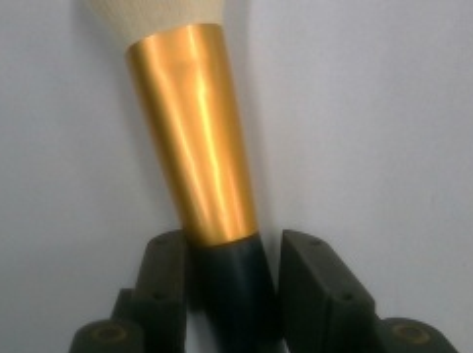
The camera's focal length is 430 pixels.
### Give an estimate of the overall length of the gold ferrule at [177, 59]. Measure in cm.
Around 4.4 centimetres.

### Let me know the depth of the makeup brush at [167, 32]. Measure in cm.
Around 8.5 centimetres.

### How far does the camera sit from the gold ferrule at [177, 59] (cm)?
Around 8.5 centimetres.

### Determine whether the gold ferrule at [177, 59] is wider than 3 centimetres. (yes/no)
No.

